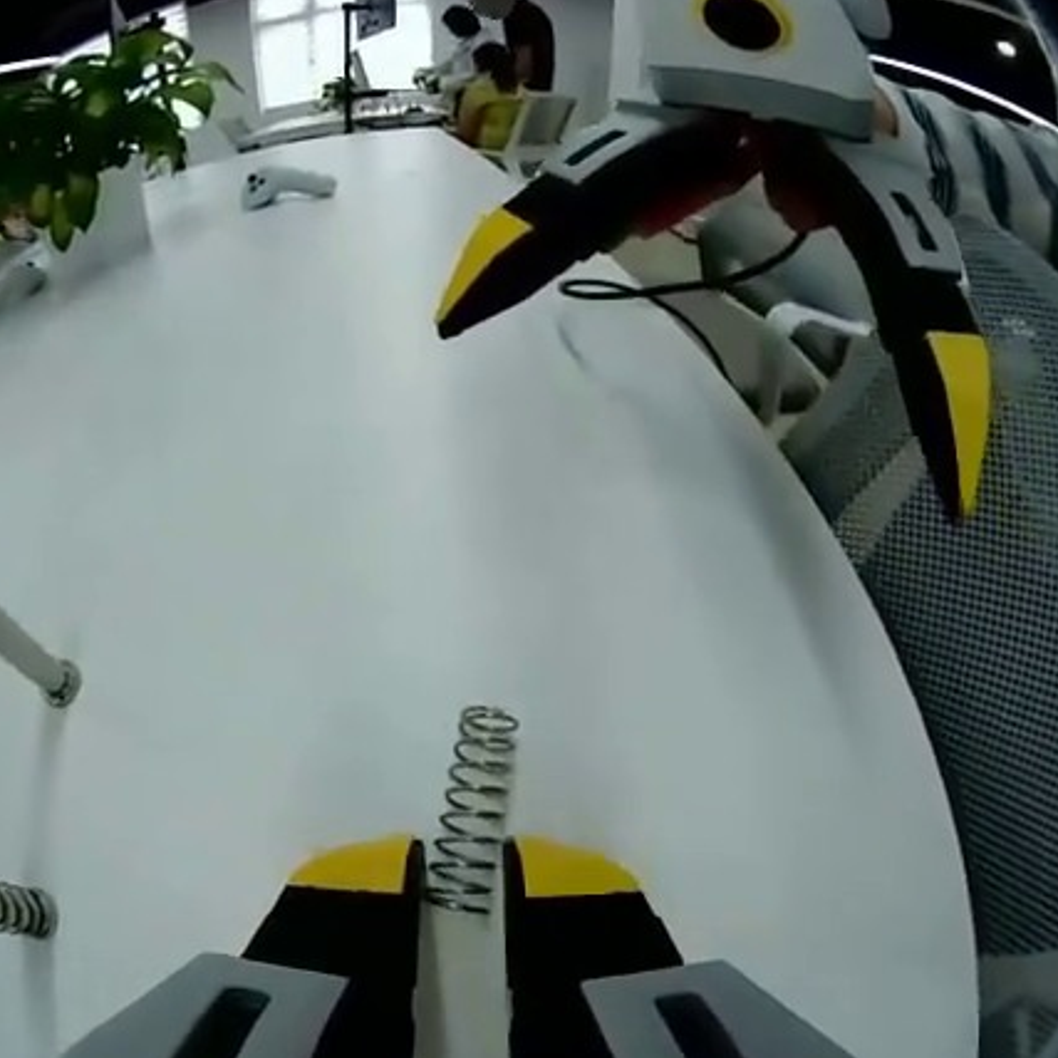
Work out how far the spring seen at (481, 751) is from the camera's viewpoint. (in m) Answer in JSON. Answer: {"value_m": 0.137}
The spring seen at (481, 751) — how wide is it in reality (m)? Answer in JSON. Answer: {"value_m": 0.015}
